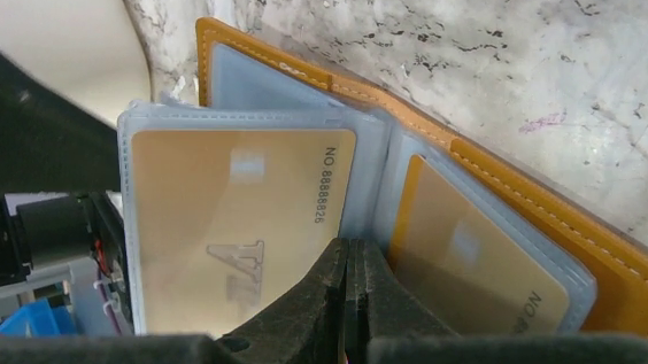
The lateral move that lines the hand up with the gold credit card seen at column 238, row 188 is 1.1 in to the left.
Taken left-right from the claw, the card holder seen at column 645, row 300 is located 2.1 in to the right.
